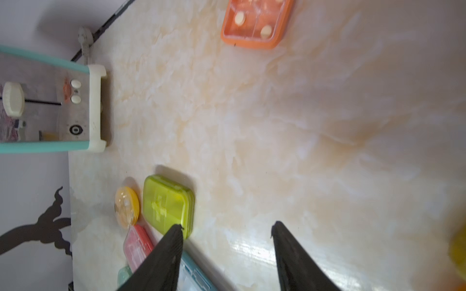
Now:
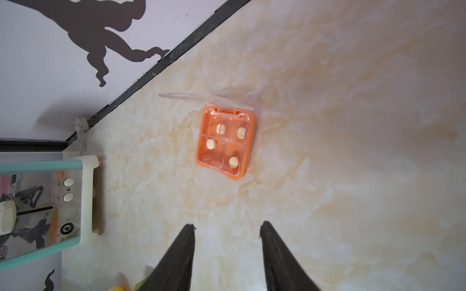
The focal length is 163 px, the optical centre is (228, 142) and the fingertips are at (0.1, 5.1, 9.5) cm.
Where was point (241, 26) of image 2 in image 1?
out of view
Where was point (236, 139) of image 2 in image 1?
[271, 6]
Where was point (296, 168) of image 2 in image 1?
[341, 28]
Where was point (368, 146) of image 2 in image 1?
out of view
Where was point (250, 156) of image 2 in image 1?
[287, 24]
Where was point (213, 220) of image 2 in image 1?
[233, 106]
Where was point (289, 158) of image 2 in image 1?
[333, 19]
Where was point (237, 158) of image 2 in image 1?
[271, 26]
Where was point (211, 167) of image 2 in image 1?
[239, 40]
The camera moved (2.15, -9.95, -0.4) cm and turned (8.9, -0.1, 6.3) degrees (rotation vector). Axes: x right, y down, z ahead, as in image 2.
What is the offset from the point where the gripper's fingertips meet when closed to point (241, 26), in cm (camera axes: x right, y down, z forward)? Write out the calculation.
Same point in image 1: out of view, so can't triangulate
Depth ~ 19.4 cm
Right of the camera ~ 1.6 cm
Down from the camera ~ -12.9 cm
From the fingertips = (right, down, depth) - fingertips = (1.6, -12.9, 19.4) - (0.1, 5.1, 9.5) = (1.5, -18.0, 9.9) cm
Between the fingers? no
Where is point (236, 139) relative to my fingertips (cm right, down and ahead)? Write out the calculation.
Same point in image 1: (271, 6)
Lens distortion: small
With the camera's turn undone = (271, 6) rotated by (-8.9, 0.1, -6.3) degrees = (254, 41)
Disparity in y = 41 - 139 = -98 px
Pixels from centre = 41 - 142 = -101 px
Depth = (focal length * move down - pixels from centre * move ahead) / disparity = (163 * (-9.95) - (-101) * (-0.4)) / (-98) = (-1621.85 - 40.4) / (-98) = -1662.25 / (-98) = 17.0 cm
Right of the camera = (x - centre x) * depth / focal length = (236 - 228) * 17.0 / 163 = 0.8 cm
Down from the camera = (y - centre y) * depth / focal length = (139 - 142) * 17.0 / 163 = -0.3 cm
From the fingertips = (right, down, depth) - fingertips = (0.8, -0.3, 17.0) - (0.1, 5.1, 9.5) = (0.7, -5.4, 7.5) cm
Between the fingers? no
